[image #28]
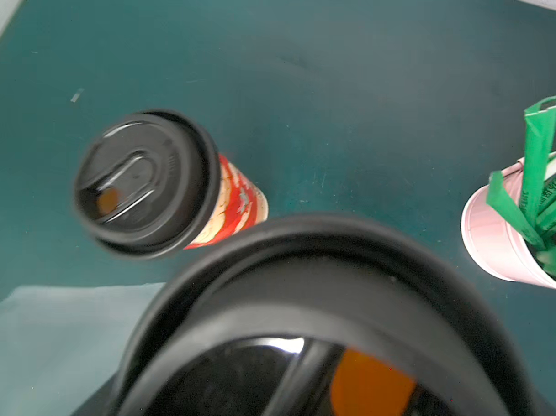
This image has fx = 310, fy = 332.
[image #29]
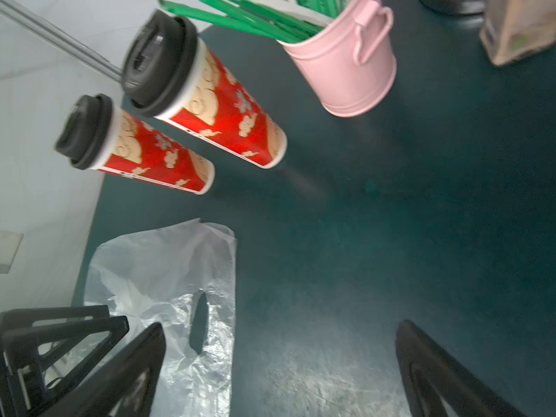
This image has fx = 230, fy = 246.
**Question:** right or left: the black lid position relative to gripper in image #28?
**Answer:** left

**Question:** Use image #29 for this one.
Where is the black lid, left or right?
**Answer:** left

